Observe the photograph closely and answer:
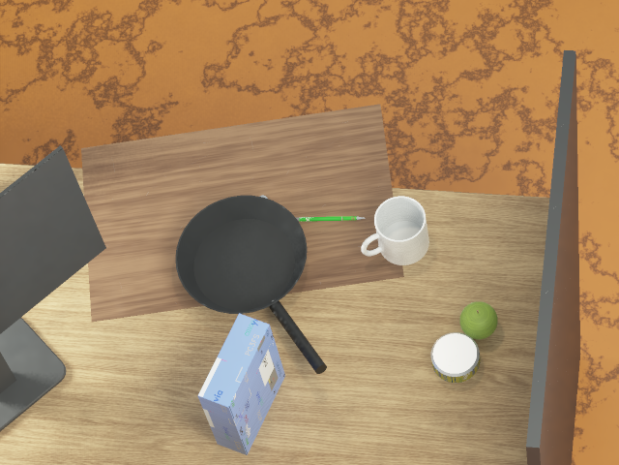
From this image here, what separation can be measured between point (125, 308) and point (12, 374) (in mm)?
239

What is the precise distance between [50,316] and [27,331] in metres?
0.052

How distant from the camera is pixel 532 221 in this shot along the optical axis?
3.926 m

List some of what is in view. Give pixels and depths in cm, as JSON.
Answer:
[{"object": "can", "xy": [455, 357], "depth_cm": 378.1}, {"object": "box", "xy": [242, 384], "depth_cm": 361.8}]

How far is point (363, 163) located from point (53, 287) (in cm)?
62.9

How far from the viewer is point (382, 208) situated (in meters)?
3.881

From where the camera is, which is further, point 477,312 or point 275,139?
point 275,139

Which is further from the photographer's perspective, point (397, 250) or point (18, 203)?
point (397, 250)

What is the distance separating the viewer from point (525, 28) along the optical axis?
16.239 ft

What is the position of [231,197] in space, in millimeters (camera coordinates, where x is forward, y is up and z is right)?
(3969, 65, -142)

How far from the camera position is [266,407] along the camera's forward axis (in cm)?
379.4

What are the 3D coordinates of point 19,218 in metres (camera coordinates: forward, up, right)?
(3.586, 0.023, -0.479)

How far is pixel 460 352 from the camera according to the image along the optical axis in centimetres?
378.5

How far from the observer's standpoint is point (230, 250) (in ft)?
13.009

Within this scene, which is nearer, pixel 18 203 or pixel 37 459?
pixel 18 203

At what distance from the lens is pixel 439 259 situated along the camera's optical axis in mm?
3912

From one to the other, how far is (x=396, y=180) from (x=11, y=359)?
1207 millimetres

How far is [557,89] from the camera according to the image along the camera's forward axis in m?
4.866
